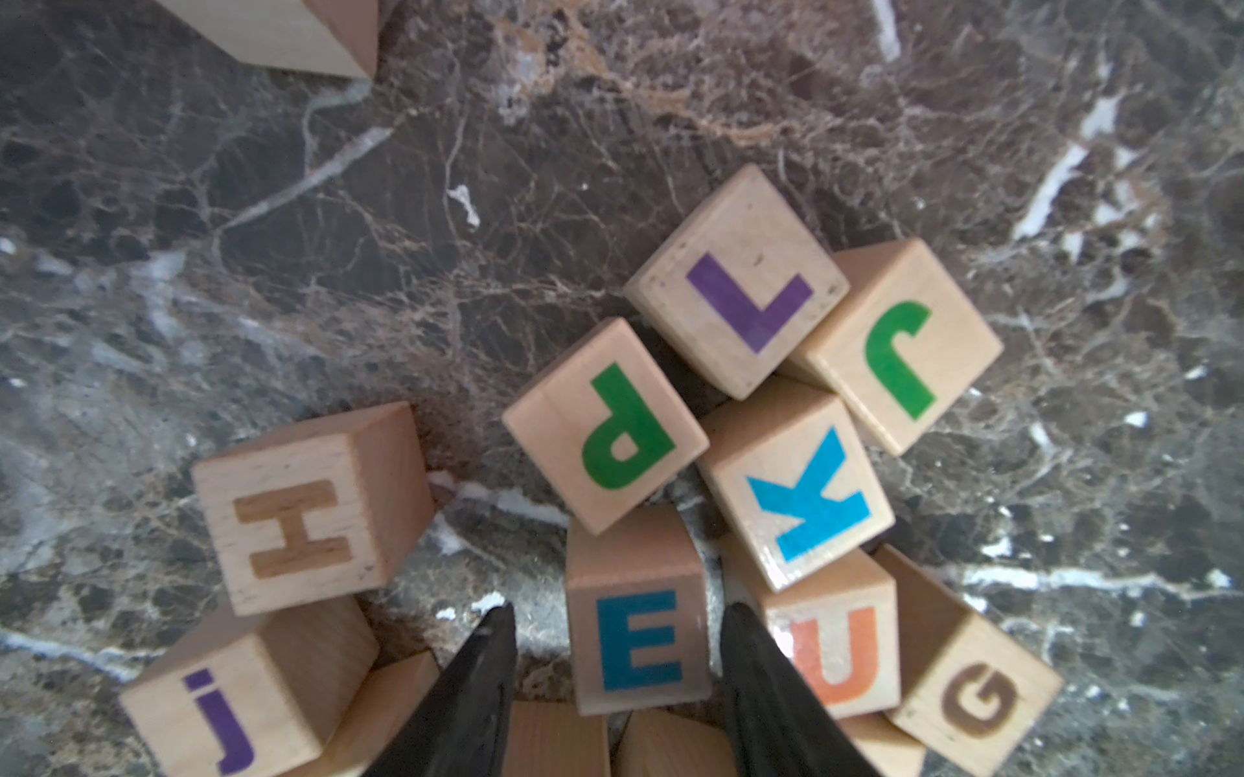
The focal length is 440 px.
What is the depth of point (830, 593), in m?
0.091
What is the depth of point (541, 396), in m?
0.081
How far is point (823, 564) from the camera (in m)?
0.090
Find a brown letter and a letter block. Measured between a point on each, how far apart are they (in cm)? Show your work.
Brown letter: at (282, 506), depth ≈ 8.1 cm
Letter block: at (740, 281), depth ≈ 8.0 cm
Difference across the image ≈ 9.3 cm
Depth difference = 8.1 - 8.0 = 0.1 cm
Total distance = √(difference across the image² + depth difference²) = √(9.3² + 0.1²) = 9.3 cm
